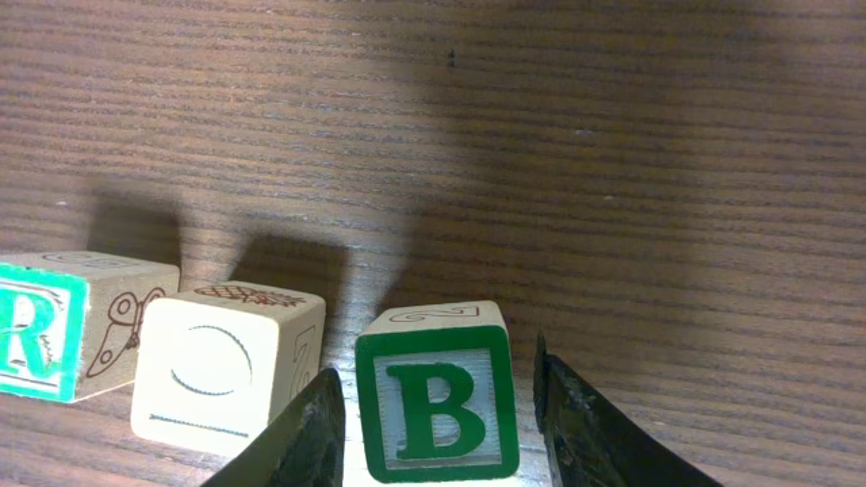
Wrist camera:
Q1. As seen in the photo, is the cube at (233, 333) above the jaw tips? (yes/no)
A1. Yes

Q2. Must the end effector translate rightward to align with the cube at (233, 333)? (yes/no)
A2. No

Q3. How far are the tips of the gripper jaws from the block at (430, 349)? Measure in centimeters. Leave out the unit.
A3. 1.9

